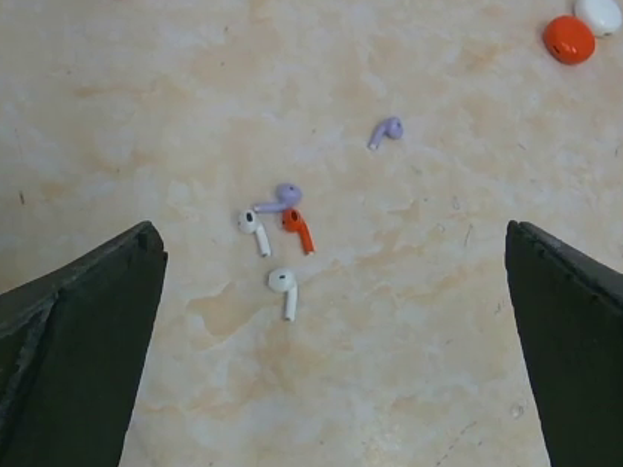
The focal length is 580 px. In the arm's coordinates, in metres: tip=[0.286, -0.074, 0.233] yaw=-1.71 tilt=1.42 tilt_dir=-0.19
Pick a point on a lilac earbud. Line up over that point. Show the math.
Lilac earbud: at (391, 128)
Spot straight below the gripper: (222, 385)
Error right in the picture ≈ 0.105 m
Error up in the picture ≈ 0.185 m
Picture right, in the arm's axes = (cos(yaw), sin(yaw)) = (cos(-1.71), sin(-1.71)) = (-0.139, -0.990)
Picture up, in the arm's axes = (-sin(yaw), cos(yaw)) = (0.990, -0.139)
Move = error right * picture right + error up * picture up = 0.105 * (-0.139, -0.990) + 0.185 * (0.990, -0.139) = (0.169, -0.130) m
Goal = tip + move = (0.286, -0.074) + (0.169, -0.130) = (0.455, -0.204) m
Distance to move = sqrt(0.169^2 + (-0.130)^2) = 0.213 m
Lined up already (within 0.02 m)? 0.213 >= 0.02, so no
